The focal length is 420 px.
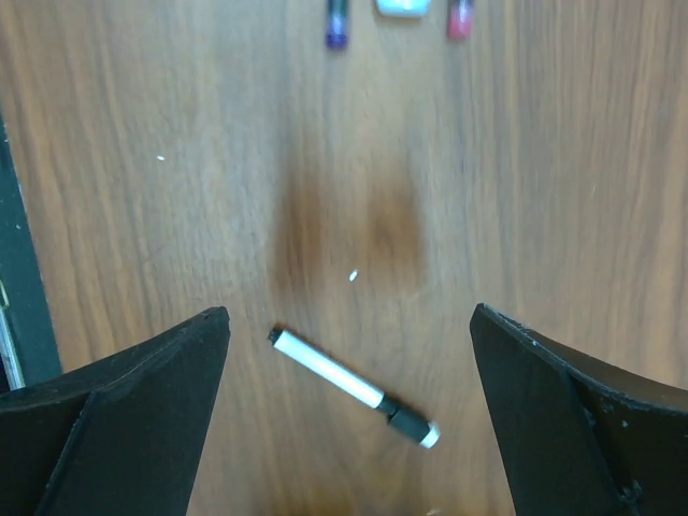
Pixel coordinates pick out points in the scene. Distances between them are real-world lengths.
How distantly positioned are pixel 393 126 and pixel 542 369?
14.5cm

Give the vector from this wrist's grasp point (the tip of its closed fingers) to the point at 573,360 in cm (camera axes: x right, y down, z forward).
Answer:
(5.1, 0.4, -5.6)

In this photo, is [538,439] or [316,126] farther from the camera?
[316,126]

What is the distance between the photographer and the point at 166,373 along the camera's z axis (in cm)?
10.1

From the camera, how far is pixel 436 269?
0.736 ft

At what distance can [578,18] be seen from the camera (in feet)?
0.646

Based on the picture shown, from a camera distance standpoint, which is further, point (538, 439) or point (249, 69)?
point (249, 69)

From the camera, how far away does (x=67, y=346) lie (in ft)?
0.738

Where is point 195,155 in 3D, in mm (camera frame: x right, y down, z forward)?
(-76, -53, 204)

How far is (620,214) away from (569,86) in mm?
73

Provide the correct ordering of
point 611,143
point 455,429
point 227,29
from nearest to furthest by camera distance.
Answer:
point 227,29, point 611,143, point 455,429

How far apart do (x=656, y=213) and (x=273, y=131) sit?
0.671ft

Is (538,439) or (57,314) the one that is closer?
(538,439)

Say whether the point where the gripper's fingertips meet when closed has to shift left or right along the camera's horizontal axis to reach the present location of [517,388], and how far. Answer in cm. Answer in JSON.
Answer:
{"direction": "right", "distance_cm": 4.4}

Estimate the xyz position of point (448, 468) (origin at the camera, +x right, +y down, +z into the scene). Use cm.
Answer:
(5.9, 12.4, 25.7)

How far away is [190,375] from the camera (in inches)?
4.57

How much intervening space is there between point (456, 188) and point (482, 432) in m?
0.146

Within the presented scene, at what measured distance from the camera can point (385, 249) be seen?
0.220 meters

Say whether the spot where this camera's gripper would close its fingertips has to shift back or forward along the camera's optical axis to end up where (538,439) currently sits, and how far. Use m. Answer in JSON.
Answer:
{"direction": "back", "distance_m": 0.052}

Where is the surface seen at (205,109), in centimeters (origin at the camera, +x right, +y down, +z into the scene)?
(-6.9, -7.4, 19.9)

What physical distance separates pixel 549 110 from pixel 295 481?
0.249 metres

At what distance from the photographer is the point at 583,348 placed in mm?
241

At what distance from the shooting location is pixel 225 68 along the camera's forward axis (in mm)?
195

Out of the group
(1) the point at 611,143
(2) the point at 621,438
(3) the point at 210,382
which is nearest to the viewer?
(2) the point at 621,438

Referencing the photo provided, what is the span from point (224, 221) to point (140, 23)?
0.096 m

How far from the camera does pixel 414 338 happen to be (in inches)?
9.20

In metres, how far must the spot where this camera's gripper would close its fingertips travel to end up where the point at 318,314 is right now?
0.080
